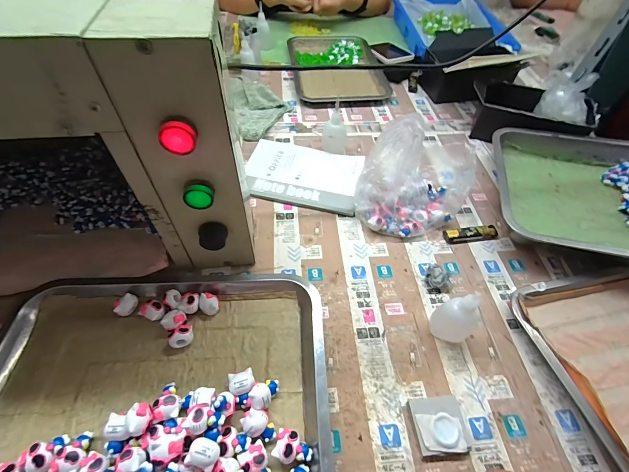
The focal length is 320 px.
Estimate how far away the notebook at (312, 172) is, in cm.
54.5
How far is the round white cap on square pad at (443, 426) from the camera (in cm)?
31.8
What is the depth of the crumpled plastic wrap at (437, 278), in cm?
42.8
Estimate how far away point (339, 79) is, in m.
0.759
